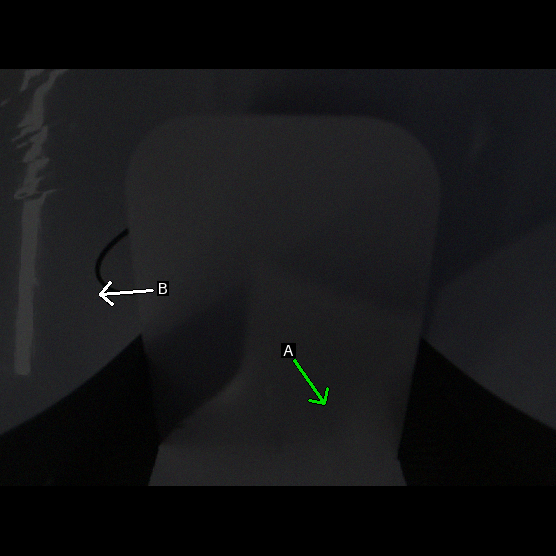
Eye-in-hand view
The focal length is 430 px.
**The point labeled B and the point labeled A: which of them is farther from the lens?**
the point labeled B

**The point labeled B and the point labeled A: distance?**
approx. 9.6 cm

